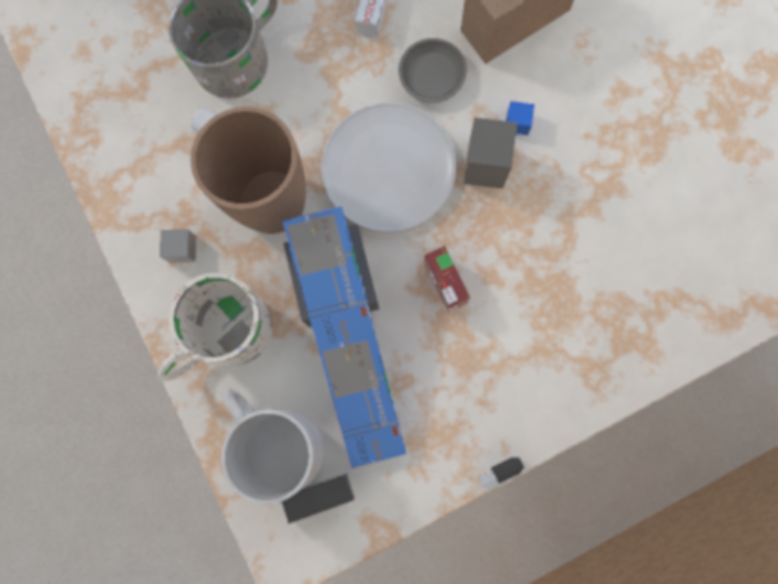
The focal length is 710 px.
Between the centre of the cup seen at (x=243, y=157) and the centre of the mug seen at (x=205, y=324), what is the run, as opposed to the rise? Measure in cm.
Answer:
about 13.7 centimeters
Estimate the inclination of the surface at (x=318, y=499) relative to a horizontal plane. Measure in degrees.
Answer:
about 0°
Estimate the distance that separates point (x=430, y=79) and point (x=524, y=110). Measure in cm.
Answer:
about 10.8 centimeters
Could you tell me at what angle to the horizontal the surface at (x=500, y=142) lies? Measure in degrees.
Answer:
about 0°
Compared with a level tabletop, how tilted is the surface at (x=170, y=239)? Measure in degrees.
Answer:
about 0°
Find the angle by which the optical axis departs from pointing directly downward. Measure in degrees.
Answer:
about 10°
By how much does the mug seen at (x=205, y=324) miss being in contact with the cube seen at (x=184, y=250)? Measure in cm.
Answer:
about 4.2 centimeters
